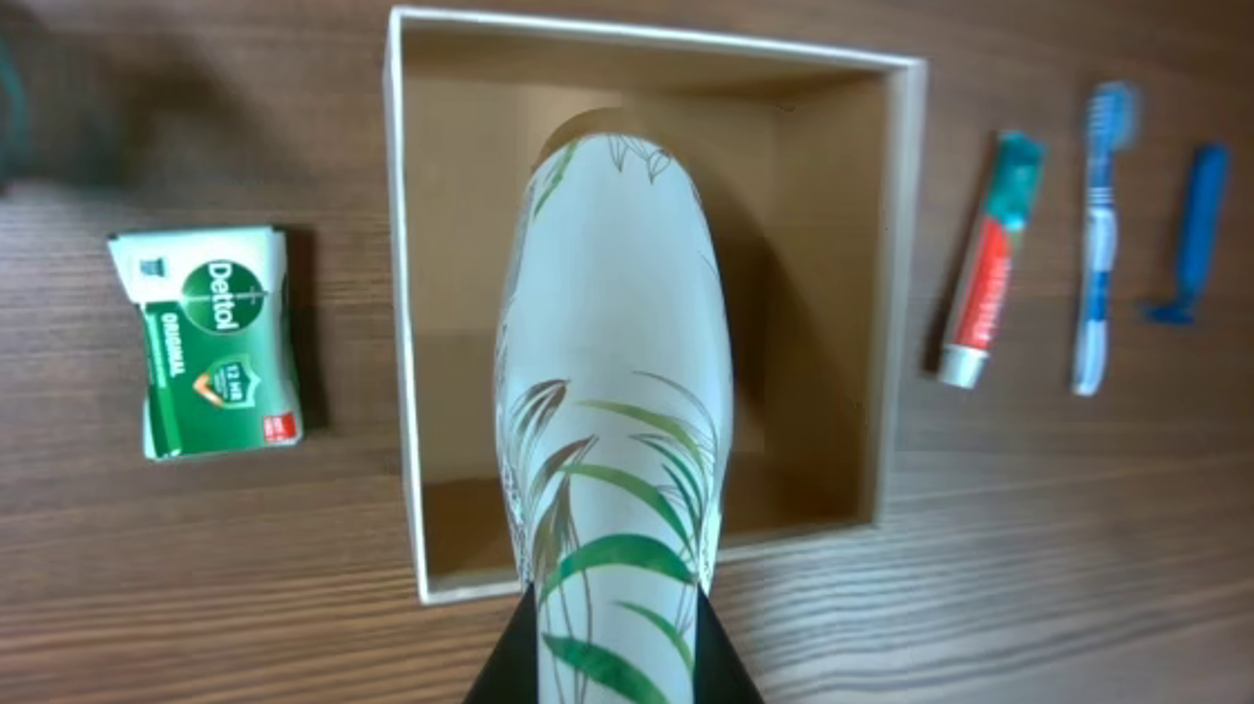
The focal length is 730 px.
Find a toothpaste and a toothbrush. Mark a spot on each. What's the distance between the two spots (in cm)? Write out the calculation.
Toothpaste: pixel (1007, 208), depth ≈ 39.8 cm
Toothbrush: pixel (1116, 97), depth ≈ 41.2 cm
Difference across the image ≈ 9.8 cm
Depth difference = 41.2 − 39.8 = 1.4 cm
Straight-line distance = √(difference across the image² + depth difference²) = √(9.8² + 1.4²) = 9.9 cm
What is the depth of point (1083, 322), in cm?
44.8
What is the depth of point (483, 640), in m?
0.365
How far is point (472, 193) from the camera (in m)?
0.319
